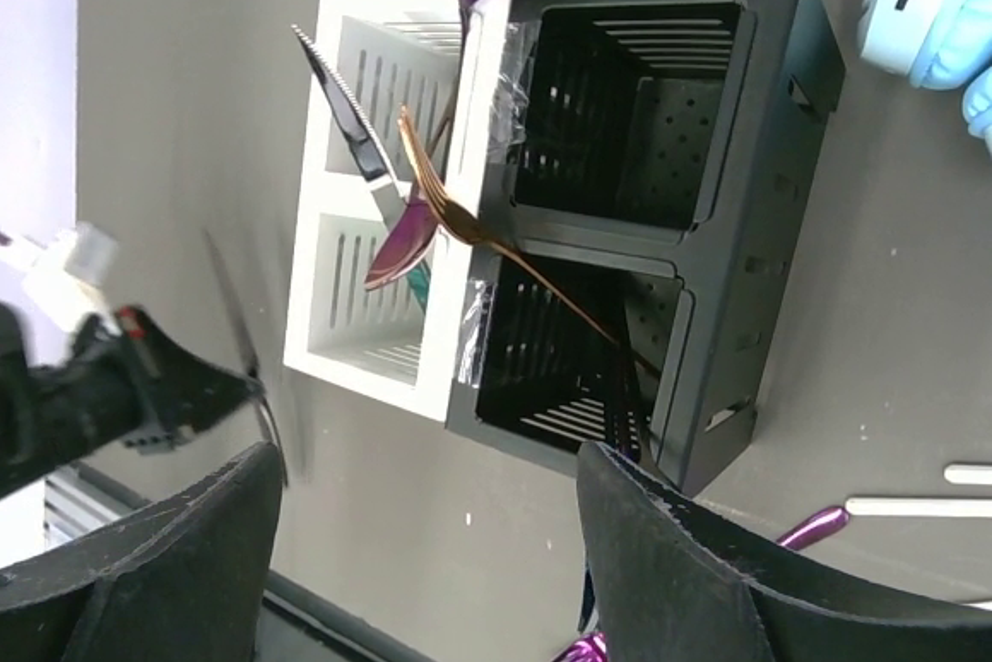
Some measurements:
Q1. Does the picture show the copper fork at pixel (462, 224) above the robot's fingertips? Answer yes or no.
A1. yes

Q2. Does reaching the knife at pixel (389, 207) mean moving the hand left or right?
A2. left

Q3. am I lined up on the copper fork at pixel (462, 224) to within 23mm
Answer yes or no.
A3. no

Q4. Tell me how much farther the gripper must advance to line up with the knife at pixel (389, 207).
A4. 16.4cm

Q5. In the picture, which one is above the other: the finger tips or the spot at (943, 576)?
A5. the finger tips

